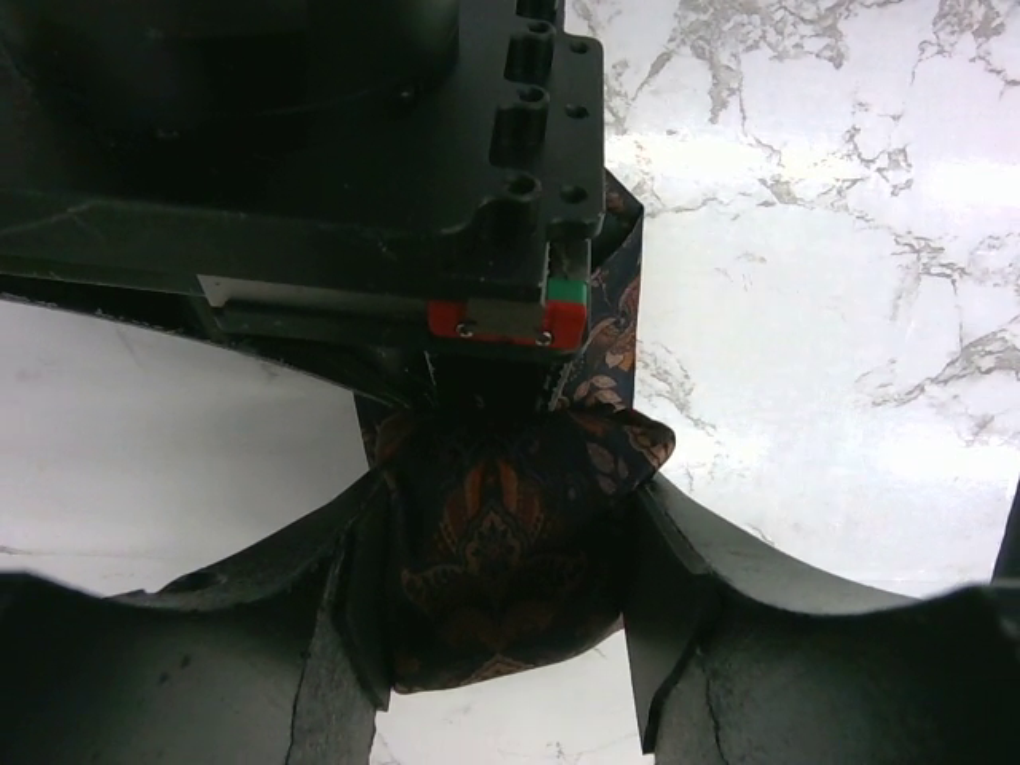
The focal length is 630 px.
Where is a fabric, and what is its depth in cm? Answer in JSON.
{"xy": [507, 564], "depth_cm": 11.1}
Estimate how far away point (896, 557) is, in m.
0.19
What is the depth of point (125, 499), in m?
0.17
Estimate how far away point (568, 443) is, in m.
0.12
